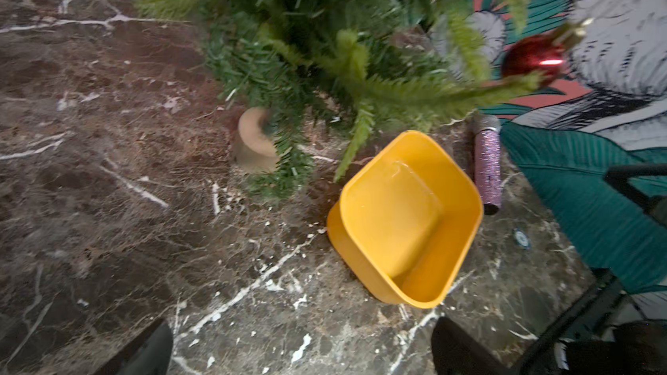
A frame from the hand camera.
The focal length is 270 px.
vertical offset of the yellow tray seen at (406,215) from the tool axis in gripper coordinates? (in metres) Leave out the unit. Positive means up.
-0.146
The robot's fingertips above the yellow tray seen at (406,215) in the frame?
no
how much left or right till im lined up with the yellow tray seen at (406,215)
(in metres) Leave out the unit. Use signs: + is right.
0.167
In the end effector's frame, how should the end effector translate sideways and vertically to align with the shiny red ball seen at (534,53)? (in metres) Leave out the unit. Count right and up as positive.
0.119, 0.081
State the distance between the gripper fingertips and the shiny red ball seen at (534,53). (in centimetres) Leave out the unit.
16.7
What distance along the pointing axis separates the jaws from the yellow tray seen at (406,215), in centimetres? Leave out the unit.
28.8
